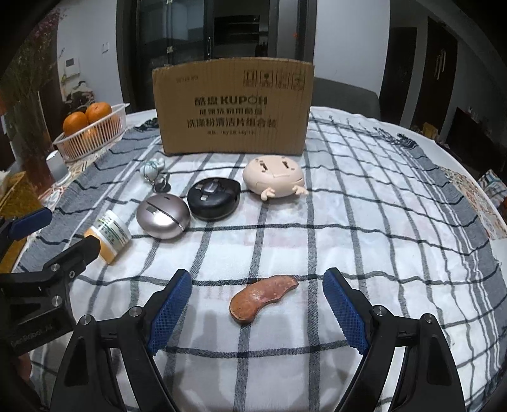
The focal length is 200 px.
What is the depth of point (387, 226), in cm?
19.8
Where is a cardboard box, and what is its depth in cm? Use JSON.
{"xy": [245, 105], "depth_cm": 23.7}
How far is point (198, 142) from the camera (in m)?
0.281
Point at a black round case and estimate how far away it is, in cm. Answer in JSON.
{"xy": [214, 198], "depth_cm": 18.8}
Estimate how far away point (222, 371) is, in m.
0.102
